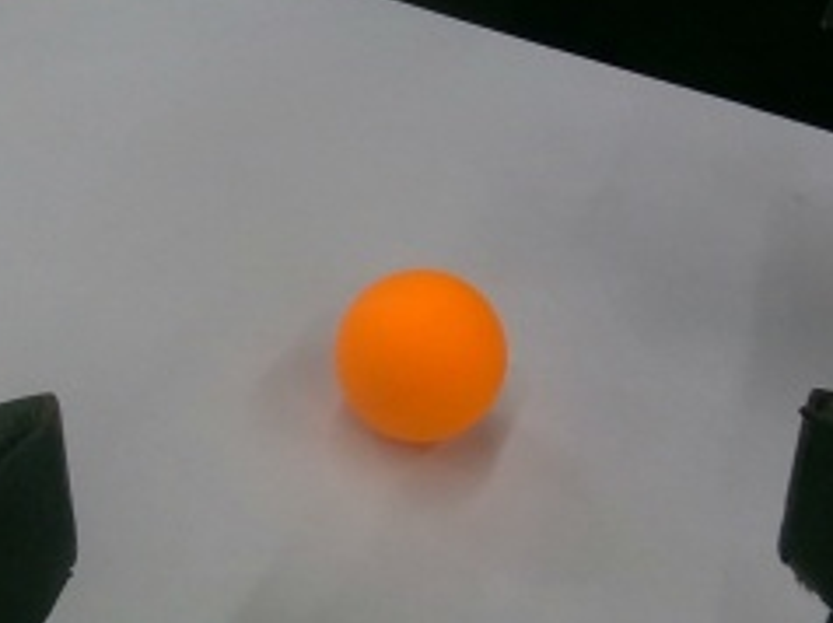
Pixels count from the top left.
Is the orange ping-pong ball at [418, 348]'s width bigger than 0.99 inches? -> yes
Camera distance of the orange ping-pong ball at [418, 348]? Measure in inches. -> I'd estimate 6.3 inches.
